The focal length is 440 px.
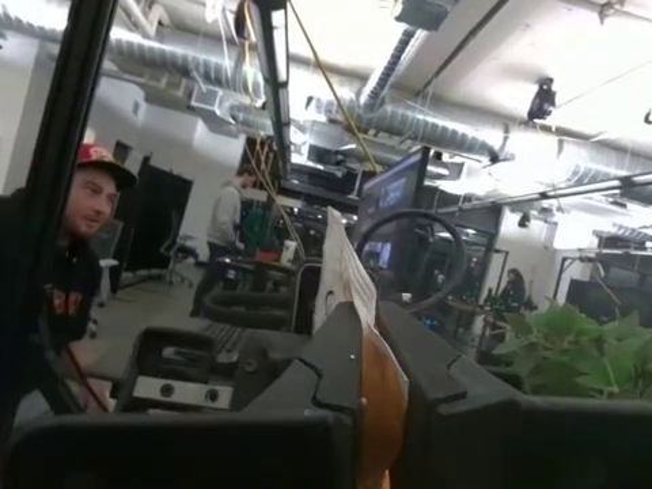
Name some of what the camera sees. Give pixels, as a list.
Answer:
- orange-and-white tea sachet (347, 272)

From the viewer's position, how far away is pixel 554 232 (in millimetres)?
5092

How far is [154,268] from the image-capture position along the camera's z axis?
16.045ft

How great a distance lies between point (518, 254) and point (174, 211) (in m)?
3.992

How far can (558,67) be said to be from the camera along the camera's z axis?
340.9 centimetres

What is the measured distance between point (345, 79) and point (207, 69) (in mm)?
1379

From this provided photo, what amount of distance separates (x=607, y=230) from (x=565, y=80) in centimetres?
221.2

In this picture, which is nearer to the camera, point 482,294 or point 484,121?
point 484,121

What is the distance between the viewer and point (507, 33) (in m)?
3.197

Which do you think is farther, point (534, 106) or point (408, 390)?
point (534, 106)

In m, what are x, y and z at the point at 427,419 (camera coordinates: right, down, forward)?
(0.015, 0.025, 0.063)

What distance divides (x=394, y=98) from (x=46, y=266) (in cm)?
423.4

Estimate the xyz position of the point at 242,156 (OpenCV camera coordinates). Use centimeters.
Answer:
(-96.2, -100.8, 507.1)

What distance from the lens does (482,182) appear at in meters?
5.269

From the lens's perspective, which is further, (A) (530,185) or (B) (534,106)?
(A) (530,185)

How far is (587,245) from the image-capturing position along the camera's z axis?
4966mm

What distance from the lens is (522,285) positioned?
500.8cm

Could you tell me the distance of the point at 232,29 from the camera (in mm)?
3918
